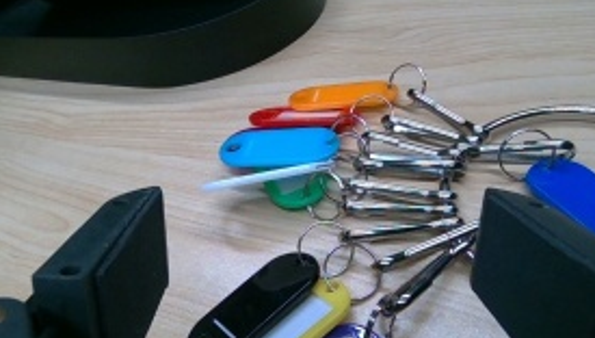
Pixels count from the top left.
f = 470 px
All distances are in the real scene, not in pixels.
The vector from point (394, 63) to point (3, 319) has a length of 0.197 m.
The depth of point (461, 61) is 0.217 m.
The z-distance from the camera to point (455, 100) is 0.197 m.
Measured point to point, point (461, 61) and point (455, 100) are 0.029 m apart.
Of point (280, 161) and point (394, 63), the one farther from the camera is point (394, 63).
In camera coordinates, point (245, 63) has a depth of 0.247 m.
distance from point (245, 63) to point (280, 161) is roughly 0.091 m
